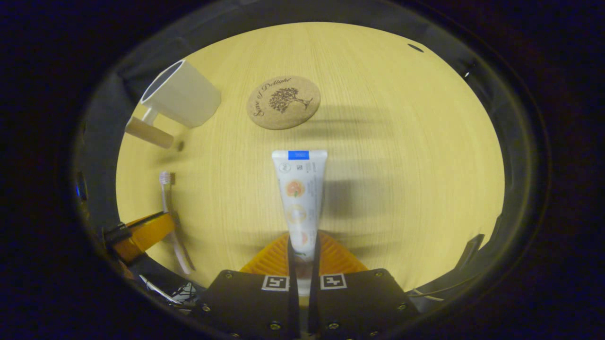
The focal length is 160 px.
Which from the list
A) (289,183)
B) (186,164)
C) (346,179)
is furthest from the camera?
(186,164)

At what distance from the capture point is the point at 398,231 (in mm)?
134

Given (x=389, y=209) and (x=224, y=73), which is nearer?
(x=389, y=209)

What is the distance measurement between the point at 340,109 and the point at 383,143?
67 millimetres

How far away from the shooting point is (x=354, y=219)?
0.467ft

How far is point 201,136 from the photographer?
7.04 inches

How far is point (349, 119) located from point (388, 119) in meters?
0.050

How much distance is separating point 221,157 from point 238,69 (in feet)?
0.627

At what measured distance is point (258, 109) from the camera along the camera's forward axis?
0.167 meters

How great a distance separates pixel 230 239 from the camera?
0.156 m

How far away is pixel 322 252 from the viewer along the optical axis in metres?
0.104

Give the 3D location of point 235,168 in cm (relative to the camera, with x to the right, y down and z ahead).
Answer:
(-7.9, -0.7, 16.5)

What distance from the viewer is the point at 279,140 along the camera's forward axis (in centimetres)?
16.3

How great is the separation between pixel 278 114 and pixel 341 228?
15.7 cm

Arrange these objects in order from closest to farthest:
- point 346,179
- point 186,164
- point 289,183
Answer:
point 289,183
point 346,179
point 186,164

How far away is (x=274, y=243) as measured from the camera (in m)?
0.121

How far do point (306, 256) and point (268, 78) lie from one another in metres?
0.255

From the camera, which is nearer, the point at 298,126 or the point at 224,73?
the point at 298,126

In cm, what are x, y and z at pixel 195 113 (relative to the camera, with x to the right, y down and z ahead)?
(-14.3, -9.2, 15.1)

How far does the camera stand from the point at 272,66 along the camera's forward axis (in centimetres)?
18.3

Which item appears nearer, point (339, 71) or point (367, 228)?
point (367, 228)

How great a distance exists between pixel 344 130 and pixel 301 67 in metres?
0.136

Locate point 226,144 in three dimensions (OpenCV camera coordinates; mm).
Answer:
(-96, -42, 171)
